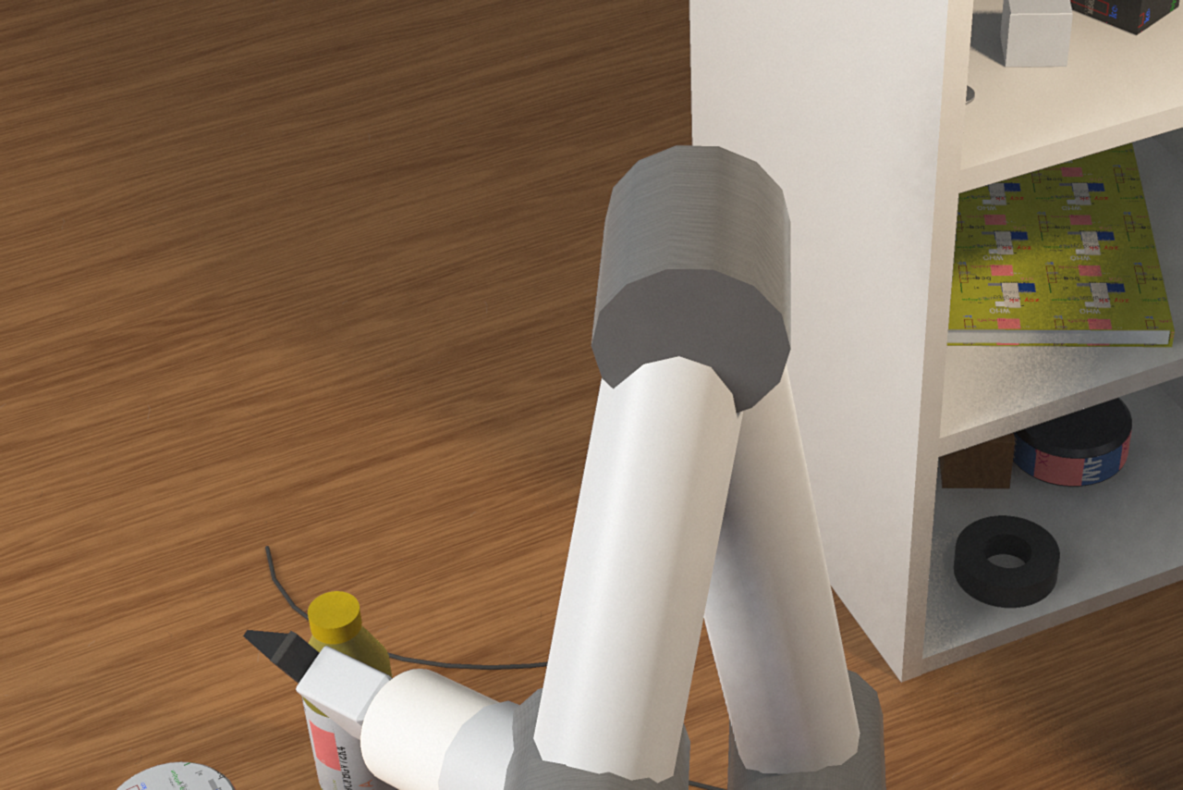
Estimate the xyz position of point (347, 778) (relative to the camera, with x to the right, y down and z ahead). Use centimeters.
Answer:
(-14.8, 23.1, 128.4)

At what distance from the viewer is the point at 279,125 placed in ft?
6.298

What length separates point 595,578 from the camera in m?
0.934

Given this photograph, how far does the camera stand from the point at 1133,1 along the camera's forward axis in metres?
1.210

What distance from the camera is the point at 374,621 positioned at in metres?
1.439

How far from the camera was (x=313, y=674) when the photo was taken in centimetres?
107.7

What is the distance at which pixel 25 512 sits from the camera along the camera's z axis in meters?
1.539

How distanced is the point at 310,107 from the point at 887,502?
835 mm

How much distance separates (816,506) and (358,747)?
0.358 metres

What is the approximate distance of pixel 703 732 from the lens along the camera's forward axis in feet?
4.431

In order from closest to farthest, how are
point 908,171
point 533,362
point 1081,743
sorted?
point 908,171 → point 1081,743 → point 533,362

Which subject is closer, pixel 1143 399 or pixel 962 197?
pixel 962 197

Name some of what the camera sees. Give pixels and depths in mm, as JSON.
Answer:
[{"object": "can", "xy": [1077, 445], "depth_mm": 1467}, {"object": "cube", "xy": [1036, 32], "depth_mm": 1186}]

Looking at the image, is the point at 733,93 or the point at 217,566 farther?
the point at 217,566

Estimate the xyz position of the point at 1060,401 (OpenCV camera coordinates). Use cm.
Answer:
(28.1, 0.4, 127.2)

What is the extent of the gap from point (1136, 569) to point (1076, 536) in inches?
1.89

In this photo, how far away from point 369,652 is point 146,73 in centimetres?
92.8

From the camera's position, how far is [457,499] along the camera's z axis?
5.014ft
